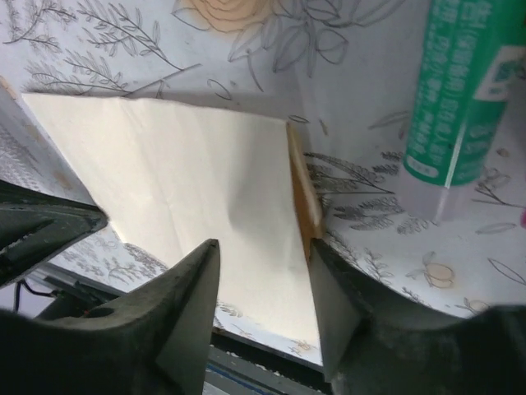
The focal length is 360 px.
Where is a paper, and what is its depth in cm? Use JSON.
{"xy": [179, 164], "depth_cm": 17.4}
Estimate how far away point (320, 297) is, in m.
0.127
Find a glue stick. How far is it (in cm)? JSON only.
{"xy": [479, 32], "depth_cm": 6.3}
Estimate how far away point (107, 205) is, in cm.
25.6
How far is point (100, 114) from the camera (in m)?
0.185
